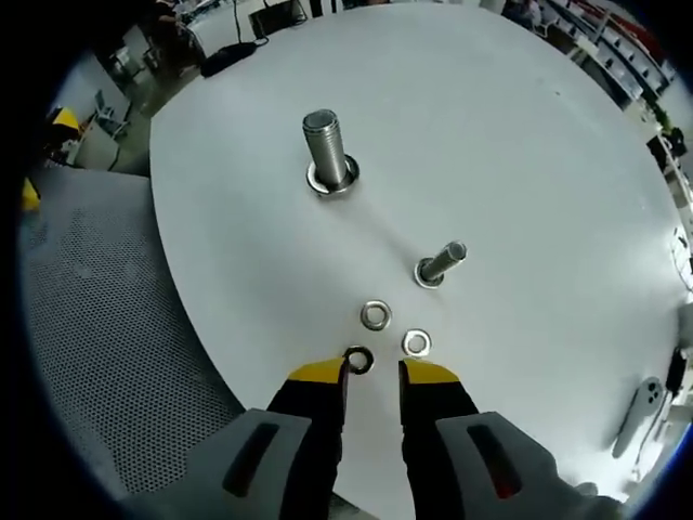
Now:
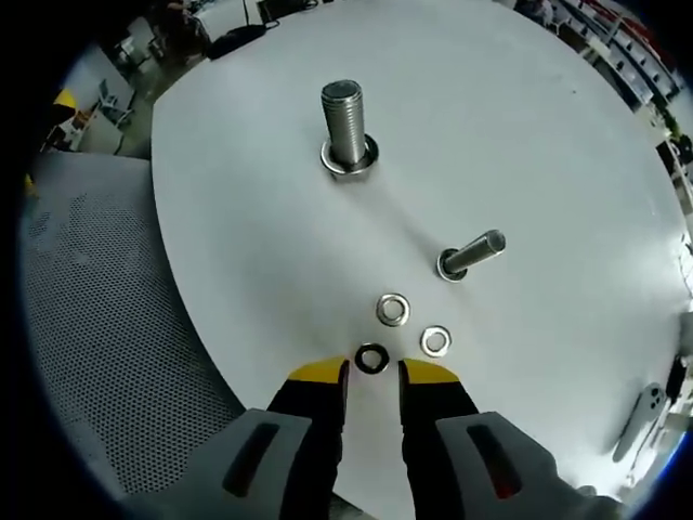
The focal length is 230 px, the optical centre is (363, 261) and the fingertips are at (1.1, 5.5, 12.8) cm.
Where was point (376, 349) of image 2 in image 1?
[362, 351]
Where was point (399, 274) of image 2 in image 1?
[381, 282]
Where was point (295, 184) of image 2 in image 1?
[284, 203]
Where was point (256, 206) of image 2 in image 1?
[249, 222]
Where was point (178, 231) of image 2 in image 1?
[178, 245]
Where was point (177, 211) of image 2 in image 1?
[176, 226]
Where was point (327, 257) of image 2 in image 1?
[315, 268]
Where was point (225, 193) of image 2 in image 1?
[221, 209]
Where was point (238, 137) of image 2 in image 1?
[231, 156]
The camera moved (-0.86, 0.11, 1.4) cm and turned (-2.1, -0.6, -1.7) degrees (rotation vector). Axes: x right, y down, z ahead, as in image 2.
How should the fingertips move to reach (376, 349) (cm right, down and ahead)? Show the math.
In image 1: (362, 351)
Lens distortion: too large to triangulate
Estimated depth: about 12.5 cm
Right of the camera: about 0.8 cm
Down from the camera: about 5.1 cm
Offset = (right, down, depth) - fingertips = (0.8, 5.1, 12.5) - (1.1, 5.5, 12.8) = (-0.3, -0.4, -0.3) cm
Would the fingertips close on that exact spot? yes
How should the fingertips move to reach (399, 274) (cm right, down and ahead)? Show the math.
In image 1: (381, 282)
Lens distortion: small
Corrected for the turn = (381, 282) rotated by (2.1, 0.6, 1.7) degrees = (383, 274)
Parallax in x = 383 - 399 = -16 px
Pixels from centre = 383 - 363 = 20 px
Depth = (focal length * move right - pixels from centre * move ahead) / parallax = (230 * (-0.86) - 20 * 1.4) / (-16) = (-197.8 - 28) / (-16) = -225.8 / (-16) = 14.1 cm
Right of the camera = (x - centre x) * depth / focal length = (399 - 363) * 14.1 / 230 = 2.2 cm
Down from the camera = (y - centre y) * depth / focal length = (274 - 261) * 14.1 / 230 = 0.8 cm
Offset = (right, down, depth) - fingertips = (2.2, 0.8, 14.1) - (1.1, 5.5, 12.8) = (1.1, -4.7, 1.3) cm
Would the fingertips close on that exact spot? no
